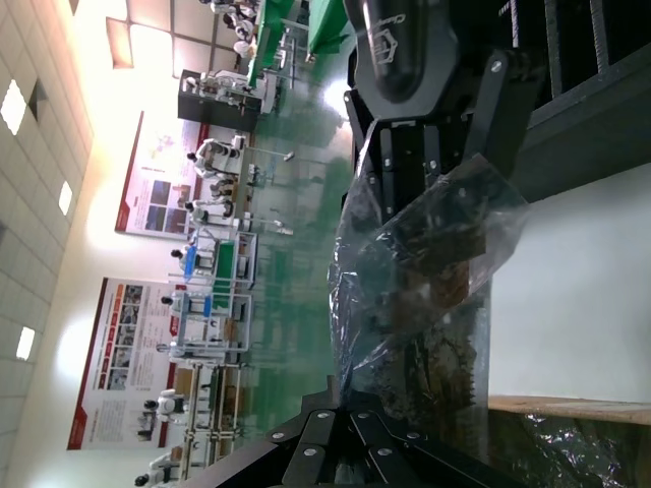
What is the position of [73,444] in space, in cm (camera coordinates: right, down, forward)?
(-392.5, 319.5, 621.9)

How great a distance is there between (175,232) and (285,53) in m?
3.840

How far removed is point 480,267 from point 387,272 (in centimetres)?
4.5

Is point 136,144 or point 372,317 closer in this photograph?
point 372,317

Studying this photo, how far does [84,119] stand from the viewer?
7.179 m

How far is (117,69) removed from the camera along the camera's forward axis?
806.9cm

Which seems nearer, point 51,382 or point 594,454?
point 594,454

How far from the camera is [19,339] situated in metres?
5.770

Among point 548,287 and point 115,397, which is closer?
point 548,287

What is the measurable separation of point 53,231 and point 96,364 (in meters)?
2.306

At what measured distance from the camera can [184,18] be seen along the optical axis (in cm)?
754.5

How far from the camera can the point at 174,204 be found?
7754mm

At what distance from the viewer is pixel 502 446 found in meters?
0.431

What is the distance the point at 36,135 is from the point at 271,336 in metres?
4.377

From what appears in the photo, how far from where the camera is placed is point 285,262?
4.694 m

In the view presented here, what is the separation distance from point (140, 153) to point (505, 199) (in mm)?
8704

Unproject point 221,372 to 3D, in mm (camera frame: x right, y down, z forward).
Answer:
(-1574, 2022, 6170)

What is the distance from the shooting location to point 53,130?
19.892 ft

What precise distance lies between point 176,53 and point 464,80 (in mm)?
9252

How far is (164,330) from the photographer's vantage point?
697.7cm

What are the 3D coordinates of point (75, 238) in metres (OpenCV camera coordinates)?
(-4.450, -0.068, 7.131)

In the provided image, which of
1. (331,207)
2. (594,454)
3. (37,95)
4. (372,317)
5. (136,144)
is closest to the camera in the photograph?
(372,317)

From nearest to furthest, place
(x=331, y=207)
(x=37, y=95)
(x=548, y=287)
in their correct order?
1. (x=548, y=287)
2. (x=331, y=207)
3. (x=37, y=95)
